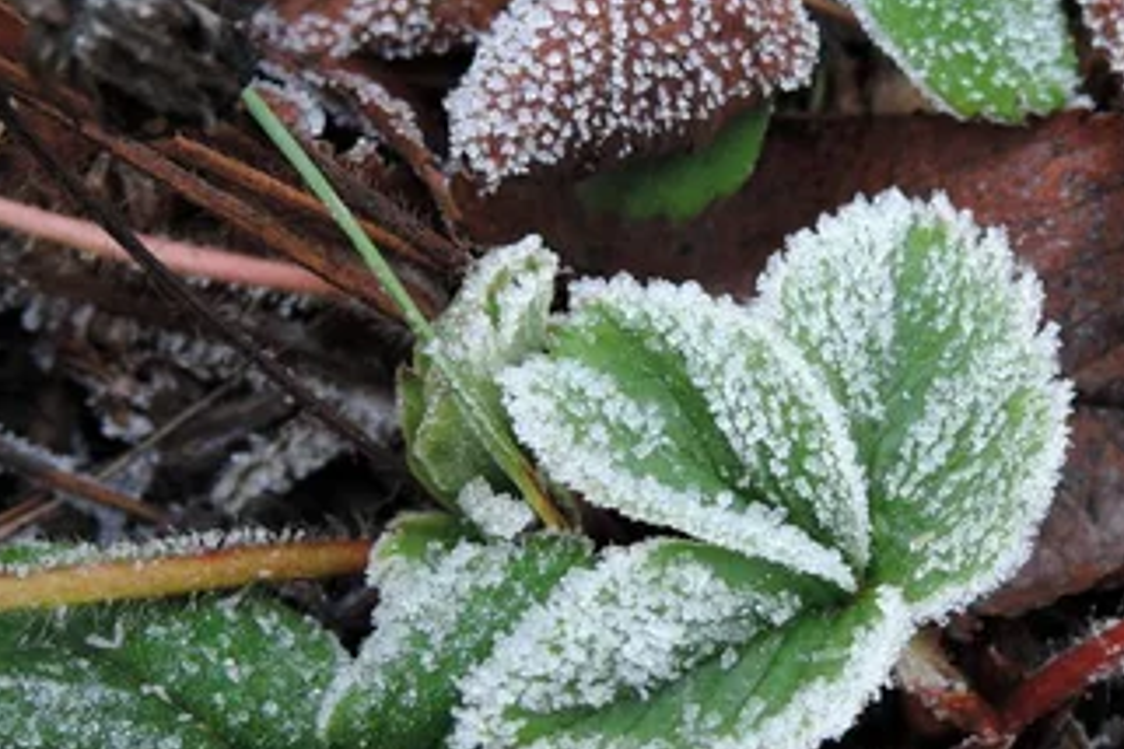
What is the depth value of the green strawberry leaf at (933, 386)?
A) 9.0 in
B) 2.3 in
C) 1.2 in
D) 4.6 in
A
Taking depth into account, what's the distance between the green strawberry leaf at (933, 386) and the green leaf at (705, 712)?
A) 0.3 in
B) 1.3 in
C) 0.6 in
B
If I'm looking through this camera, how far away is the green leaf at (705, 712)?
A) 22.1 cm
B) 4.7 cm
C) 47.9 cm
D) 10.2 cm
A
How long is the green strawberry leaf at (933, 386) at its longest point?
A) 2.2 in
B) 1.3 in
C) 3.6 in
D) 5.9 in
B
